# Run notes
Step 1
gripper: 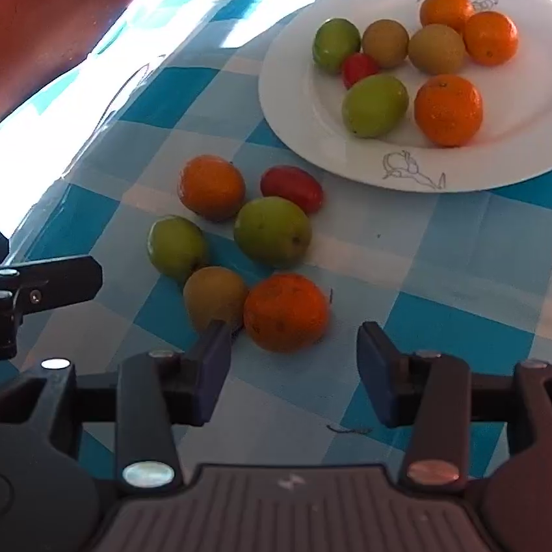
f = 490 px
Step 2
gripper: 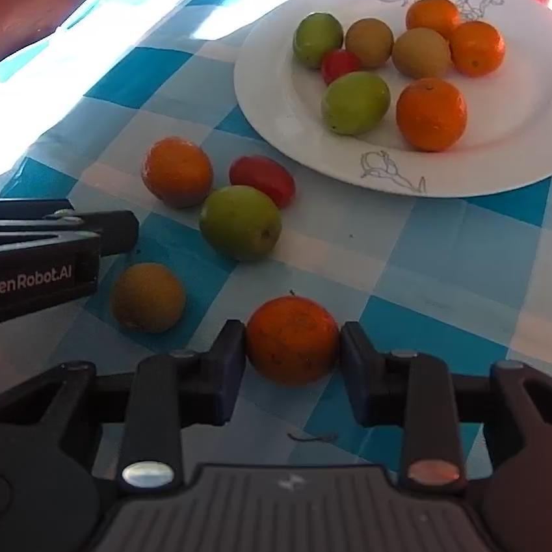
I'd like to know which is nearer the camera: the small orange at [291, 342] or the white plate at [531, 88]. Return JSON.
{"answer": "small orange"}
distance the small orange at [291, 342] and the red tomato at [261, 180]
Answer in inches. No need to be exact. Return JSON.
{"answer_in": 3}
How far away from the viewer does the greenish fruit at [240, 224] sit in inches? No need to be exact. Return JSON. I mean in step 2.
{"answer_in": 7}
